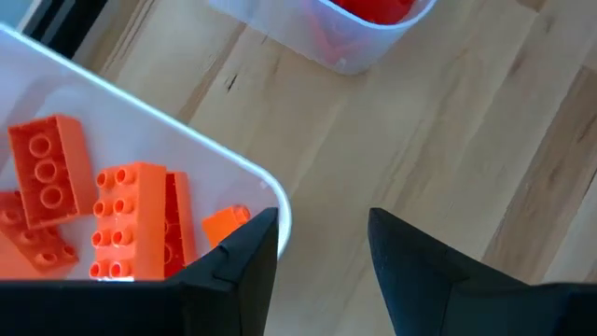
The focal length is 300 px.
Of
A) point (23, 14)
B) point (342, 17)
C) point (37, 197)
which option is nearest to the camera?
point (342, 17)

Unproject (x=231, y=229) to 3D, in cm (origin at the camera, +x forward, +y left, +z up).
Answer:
(17.1, 3.9, -3.3)

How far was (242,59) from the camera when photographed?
20.9 centimetres

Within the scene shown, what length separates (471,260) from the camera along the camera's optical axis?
6.9 centimetres

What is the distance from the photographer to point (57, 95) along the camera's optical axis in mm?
202

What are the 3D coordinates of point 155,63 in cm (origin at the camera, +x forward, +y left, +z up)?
(20.8, 10.1, 7.4)

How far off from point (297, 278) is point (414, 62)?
0.169 m

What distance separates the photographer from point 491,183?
20.7cm

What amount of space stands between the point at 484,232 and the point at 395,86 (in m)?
0.118

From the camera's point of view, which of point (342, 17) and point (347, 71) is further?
point (347, 71)

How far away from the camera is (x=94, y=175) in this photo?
20.2 centimetres

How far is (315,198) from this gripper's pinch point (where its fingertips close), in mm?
95

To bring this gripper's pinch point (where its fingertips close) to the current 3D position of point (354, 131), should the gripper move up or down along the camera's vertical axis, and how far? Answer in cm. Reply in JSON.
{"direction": "up", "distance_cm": 4.6}

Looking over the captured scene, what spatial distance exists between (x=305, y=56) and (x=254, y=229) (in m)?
0.158

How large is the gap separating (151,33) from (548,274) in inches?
12.65

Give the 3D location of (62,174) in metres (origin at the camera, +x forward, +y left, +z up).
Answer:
(0.184, 0.147, -0.002)

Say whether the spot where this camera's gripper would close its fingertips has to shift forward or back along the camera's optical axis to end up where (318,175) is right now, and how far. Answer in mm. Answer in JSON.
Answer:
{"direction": "forward", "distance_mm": 96}

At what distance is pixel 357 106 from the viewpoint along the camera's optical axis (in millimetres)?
208

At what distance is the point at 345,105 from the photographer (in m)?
0.208

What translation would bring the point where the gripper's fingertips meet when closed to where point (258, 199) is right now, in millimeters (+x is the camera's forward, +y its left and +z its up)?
(93, 38, 0)

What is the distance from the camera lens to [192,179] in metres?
0.203

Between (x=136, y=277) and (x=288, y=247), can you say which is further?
(x=288, y=247)

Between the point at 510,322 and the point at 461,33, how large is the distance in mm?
220

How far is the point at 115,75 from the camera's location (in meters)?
0.207

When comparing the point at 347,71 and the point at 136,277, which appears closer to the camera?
the point at 136,277

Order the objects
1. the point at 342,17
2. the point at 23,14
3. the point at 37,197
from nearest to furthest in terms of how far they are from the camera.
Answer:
the point at 342,17
the point at 37,197
the point at 23,14

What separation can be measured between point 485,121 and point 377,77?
82 millimetres
